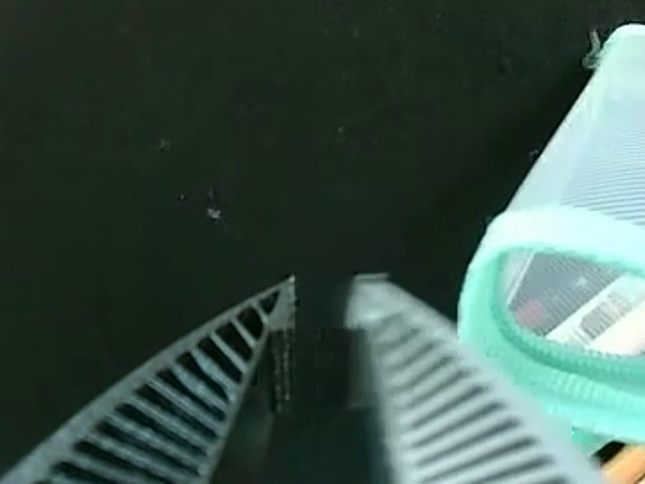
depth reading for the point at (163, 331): 0.35 m.
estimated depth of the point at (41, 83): 0.39 m.
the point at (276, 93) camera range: 0.34 m.
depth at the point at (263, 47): 0.35 m.
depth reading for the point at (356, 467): 0.31 m.
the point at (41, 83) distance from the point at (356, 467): 0.23 m.
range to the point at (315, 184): 0.33 m.
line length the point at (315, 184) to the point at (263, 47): 0.07 m.
